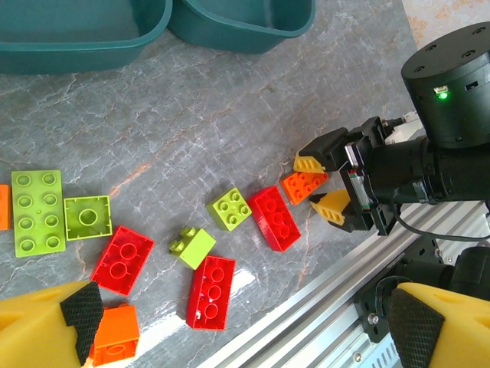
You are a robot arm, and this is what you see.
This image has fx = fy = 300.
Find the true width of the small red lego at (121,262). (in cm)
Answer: 3.2 cm
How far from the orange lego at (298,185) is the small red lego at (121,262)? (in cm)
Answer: 20.7 cm
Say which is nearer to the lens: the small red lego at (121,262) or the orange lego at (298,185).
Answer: The small red lego
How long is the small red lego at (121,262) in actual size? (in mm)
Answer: 47 mm
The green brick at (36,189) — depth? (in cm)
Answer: 22.5 cm
